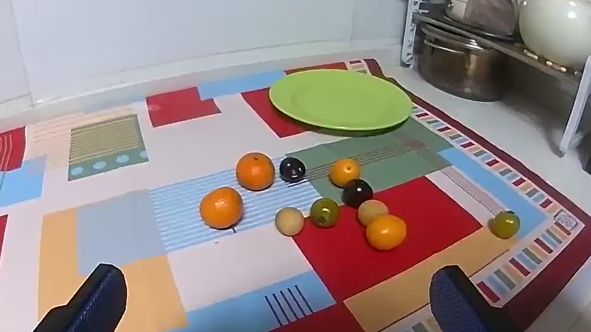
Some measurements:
- If this image were projected onto a see-through screen, is the cream pot seen at <560, 22> on the right or left for viewers on the projector's side?
- Right.
- If this photo were rotated 180 degrees, would the cream pot seen at <560, 22> end up left of centre?
- Yes.
